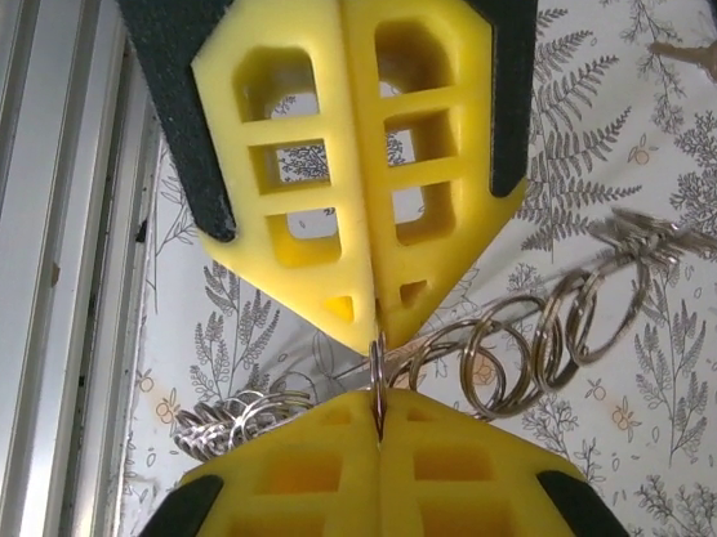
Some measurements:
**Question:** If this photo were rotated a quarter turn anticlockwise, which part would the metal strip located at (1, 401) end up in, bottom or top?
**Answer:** bottom

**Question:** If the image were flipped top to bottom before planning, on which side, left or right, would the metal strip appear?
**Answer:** left

